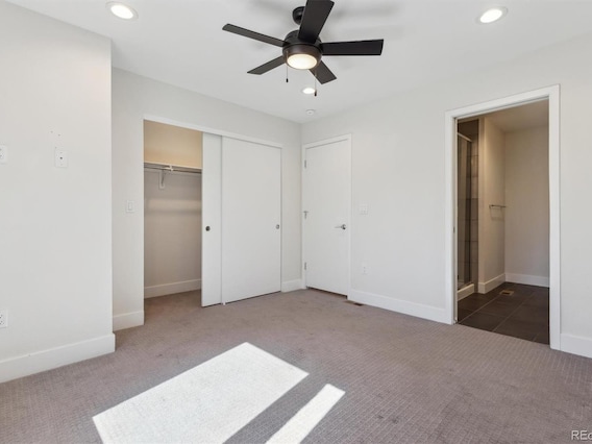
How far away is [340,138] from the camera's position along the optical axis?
4112 millimetres

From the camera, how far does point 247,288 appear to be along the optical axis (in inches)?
161

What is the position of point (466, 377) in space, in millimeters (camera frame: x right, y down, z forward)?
(1161, 1060, 2024)

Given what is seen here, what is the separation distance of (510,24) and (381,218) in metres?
2.12

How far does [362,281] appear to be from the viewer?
12.8ft

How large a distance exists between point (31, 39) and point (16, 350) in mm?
2179

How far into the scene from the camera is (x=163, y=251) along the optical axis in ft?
14.2

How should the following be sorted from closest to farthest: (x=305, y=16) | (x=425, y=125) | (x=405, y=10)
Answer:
(x=305, y=16) → (x=405, y=10) → (x=425, y=125)

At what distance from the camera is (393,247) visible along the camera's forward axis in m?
3.56

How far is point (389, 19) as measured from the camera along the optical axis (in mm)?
2163

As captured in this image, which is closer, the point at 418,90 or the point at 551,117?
the point at 551,117

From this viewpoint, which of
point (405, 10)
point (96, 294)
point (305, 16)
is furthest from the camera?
point (96, 294)

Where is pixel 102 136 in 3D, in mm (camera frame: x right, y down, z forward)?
(-1556, -693, 2495)

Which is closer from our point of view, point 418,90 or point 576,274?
point 576,274

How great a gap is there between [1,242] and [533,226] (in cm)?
650

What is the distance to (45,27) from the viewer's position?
2.26m

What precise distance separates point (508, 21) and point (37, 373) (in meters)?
4.21

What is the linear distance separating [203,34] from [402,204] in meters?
2.57

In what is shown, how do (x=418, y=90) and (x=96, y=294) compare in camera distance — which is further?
(x=418, y=90)

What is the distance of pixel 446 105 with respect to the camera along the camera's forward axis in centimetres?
311

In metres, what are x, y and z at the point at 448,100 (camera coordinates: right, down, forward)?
(1.59, -1.26, 3.10)

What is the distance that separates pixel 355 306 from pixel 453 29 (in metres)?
2.92

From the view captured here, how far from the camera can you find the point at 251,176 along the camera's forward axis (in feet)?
13.6
